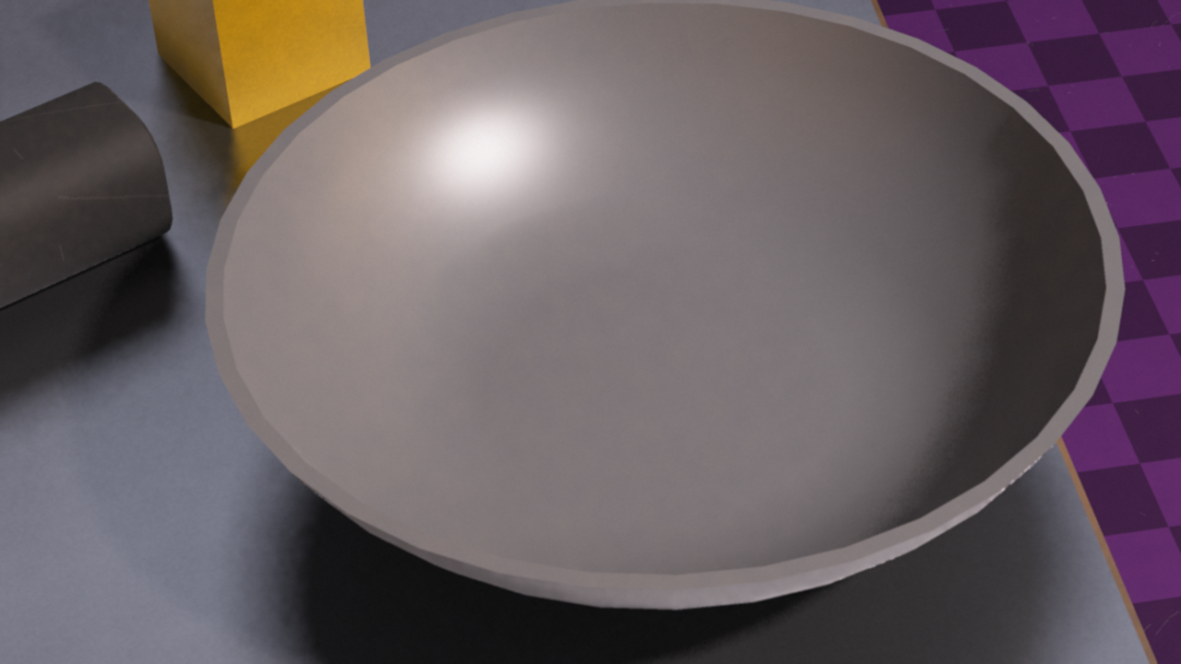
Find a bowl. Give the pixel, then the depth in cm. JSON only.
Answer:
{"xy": [664, 298], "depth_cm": 47.9}

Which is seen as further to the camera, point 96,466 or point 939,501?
point 96,466

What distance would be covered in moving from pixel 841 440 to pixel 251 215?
0.108 meters

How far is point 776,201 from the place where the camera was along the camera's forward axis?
49.1cm

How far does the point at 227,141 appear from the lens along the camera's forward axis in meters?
0.526

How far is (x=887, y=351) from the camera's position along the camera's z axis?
18.35 inches

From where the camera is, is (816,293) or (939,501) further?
(816,293)

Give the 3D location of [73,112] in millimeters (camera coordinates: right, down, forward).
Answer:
(-96, -41, 490)

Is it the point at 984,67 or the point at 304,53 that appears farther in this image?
the point at 984,67

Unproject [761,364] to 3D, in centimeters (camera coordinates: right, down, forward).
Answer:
(3.0, 0.6, 46.5)

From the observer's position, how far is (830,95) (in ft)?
1.612

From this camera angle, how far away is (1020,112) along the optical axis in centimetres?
46.7

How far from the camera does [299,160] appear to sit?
0.469 meters

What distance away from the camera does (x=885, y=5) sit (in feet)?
6.417

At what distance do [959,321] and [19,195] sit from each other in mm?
169

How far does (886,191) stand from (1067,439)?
1.152 m

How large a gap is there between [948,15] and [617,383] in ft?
4.997

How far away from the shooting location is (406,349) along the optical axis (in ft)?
1.534
